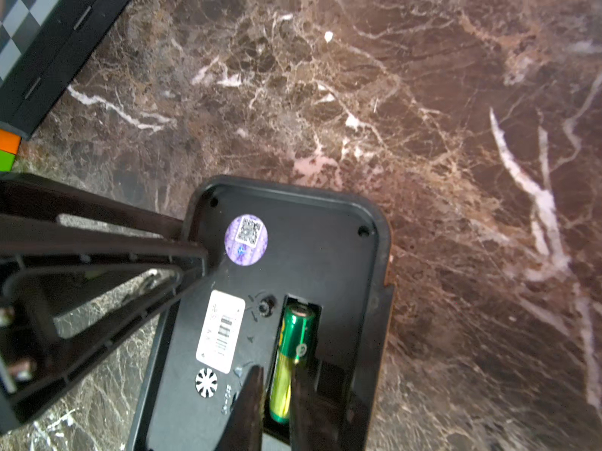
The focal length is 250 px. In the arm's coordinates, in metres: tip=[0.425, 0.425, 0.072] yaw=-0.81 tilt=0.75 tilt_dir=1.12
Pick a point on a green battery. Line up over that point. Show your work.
Green battery: pixel (298, 320)
Going straight down, the gripper lands at: (285, 366)
Gap right in the image ≈ 0.006 m
Gap up in the image ≈ 0.018 m
Image right, in the arm's axes = (cos(yaw), sin(yaw)) = (cos(-0.81), sin(-0.81)) = (0.689, -0.724)
Image up, in the arm's axes = (-sin(yaw), cos(yaw)) = (0.724, 0.689)
Move = gap right × image right + gap up × image up = 0.006 × (0.689, -0.724) + 0.018 × (0.724, 0.689) = (0.017, 0.008) m
New position = tip + move = (0.425, 0.425) + (0.017, 0.008) = (0.442, 0.433) m
Length of the move = √(0.017² + 0.008²) = 0.019 m
Lined up before moving (within 0.02 m)? 0.019 < 0.02, so yes
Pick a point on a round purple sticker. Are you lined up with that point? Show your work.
Round purple sticker: pixel (245, 237)
Going straight down, the gripper lands at: (285, 366)
Gap right in the image ≈ -0.020 m
Gap up in the image ≈ 0.053 m
Image right, in the arm's axes = (cos(yaw), sin(yaw)) = (cos(-0.81), sin(-0.81)) = (0.689, -0.724)
Image up, in the arm's axes = (-sin(yaw), cos(yaw)) = (0.724, 0.689)
Move = gap right × image right + gap up × image up = -0.020 × (0.689, -0.724) + 0.053 × (0.724, 0.689) = (0.025, 0.051) m
New position = tip + move = (0.425, 0.425) + (0.025, 0.051) = (0.450, 0.476) m
Length of the move = √(0.025² + 0.051²) = 0.057 m
Lined up (within 0.02 m)? 0.057 ≥ 0.02, so no
